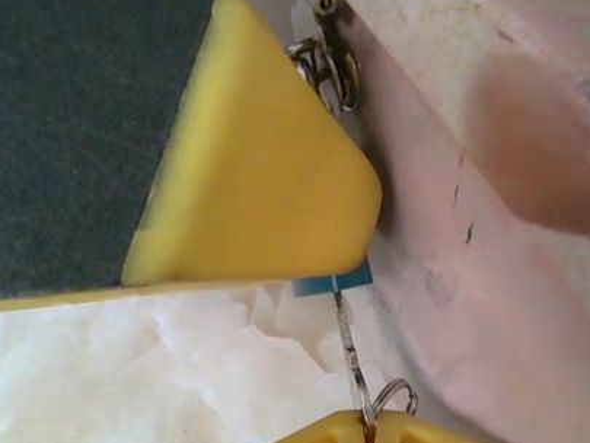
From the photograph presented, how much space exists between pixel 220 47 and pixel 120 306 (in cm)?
17.7

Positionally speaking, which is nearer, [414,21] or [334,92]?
[414,21]

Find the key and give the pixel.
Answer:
[354, 351]

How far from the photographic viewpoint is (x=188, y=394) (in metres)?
0.20

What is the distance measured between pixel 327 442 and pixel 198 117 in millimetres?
48

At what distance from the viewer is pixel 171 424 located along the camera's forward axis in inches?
7.58

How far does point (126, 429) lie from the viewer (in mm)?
197

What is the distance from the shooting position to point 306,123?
0.07m

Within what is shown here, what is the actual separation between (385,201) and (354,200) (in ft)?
0.04

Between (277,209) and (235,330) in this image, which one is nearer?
(277,209)

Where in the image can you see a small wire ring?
(394,391)

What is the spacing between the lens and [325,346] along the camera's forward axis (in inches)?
7.52

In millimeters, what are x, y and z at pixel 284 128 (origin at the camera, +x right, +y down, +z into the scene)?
(-1, -11, 71)

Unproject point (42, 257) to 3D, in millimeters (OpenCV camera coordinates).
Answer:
(-24, 3, 58)

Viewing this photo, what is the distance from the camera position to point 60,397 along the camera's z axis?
21.1cm

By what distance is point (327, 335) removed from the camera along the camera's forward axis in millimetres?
193

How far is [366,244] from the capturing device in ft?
0.28

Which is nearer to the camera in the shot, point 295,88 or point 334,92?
point 295,88
